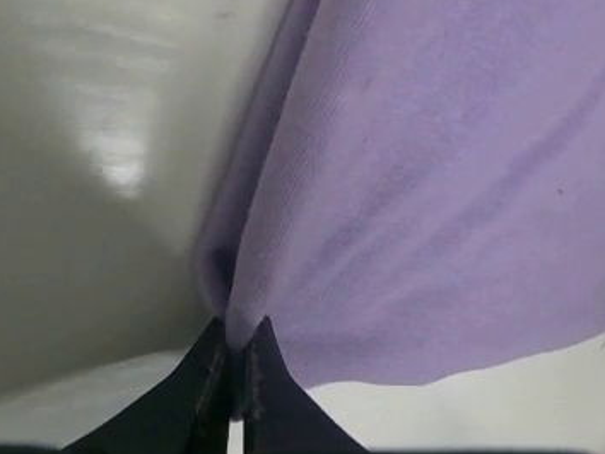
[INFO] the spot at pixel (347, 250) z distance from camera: 15.3cm
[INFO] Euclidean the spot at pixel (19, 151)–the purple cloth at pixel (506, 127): 11.9cm
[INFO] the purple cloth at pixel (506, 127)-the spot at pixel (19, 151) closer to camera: the spot at pixel (19, 151)
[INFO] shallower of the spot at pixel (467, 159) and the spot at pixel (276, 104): the spot at pixel (276, 104)
